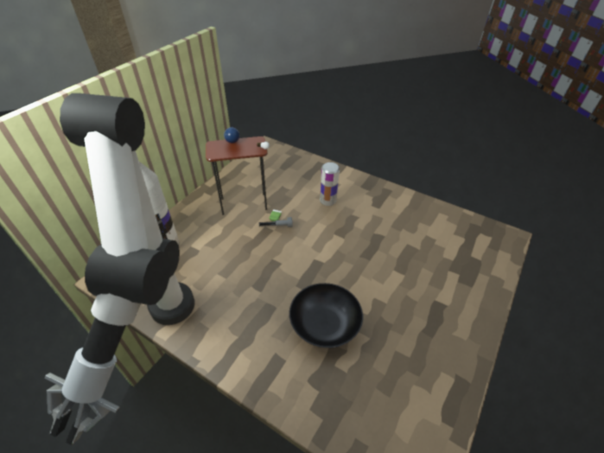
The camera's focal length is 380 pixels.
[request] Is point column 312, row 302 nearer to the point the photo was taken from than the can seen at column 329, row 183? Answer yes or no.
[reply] Yes.
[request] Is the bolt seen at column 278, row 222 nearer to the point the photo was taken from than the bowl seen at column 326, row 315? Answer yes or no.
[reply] No.
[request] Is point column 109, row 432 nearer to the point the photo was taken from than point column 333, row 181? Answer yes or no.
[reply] No.
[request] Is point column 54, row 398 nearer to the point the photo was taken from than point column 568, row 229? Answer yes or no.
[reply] Yes.
